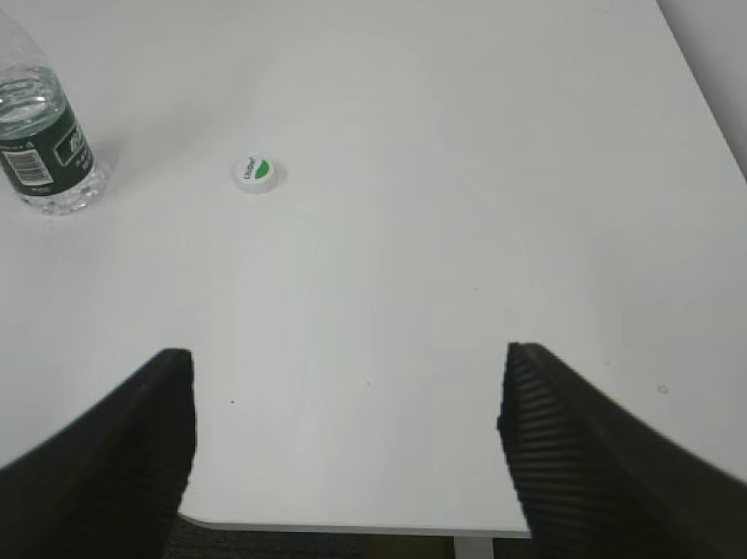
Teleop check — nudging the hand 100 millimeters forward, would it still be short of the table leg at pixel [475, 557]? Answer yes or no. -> yes
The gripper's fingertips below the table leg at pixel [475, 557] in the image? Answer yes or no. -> No.
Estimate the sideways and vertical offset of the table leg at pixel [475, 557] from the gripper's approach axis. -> Shift 81 millimeters to the right and 255 millimeters down.
